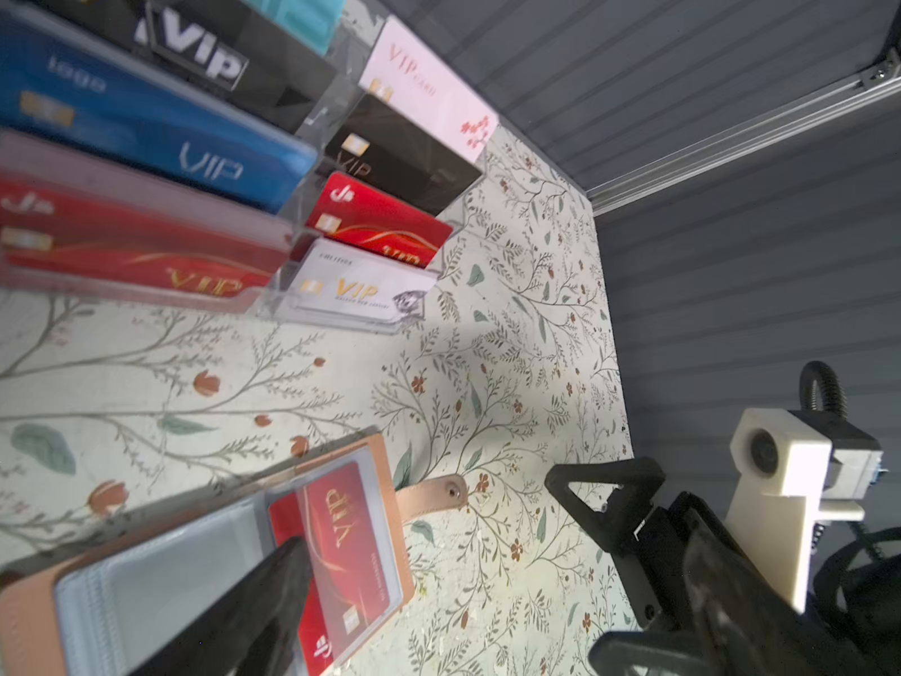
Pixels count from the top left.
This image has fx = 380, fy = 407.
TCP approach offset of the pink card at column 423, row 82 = 0.172 m
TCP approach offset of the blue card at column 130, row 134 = 0.093 m
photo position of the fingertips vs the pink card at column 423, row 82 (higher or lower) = lower
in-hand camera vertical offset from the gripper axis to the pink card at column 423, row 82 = up: 0.111 m
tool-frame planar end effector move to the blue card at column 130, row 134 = left: 0.129 m, up: 0.088 m
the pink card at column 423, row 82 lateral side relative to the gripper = left
